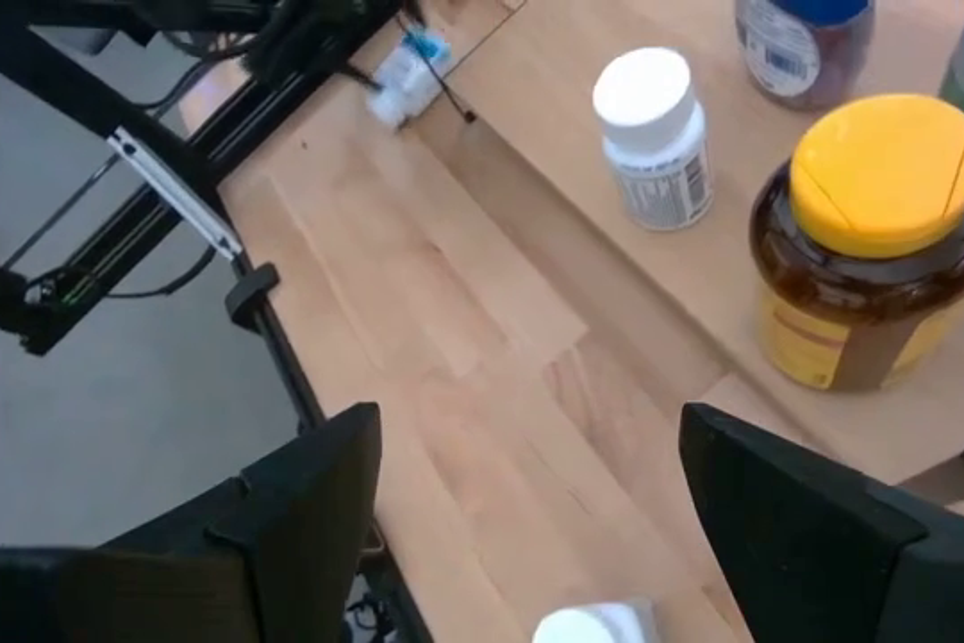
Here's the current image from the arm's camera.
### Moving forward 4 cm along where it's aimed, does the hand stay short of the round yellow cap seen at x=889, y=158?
Yes.

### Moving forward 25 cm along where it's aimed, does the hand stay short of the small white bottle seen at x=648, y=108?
No.

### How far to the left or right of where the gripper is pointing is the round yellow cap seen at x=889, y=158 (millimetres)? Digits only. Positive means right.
104

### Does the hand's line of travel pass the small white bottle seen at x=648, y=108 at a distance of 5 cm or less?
No.

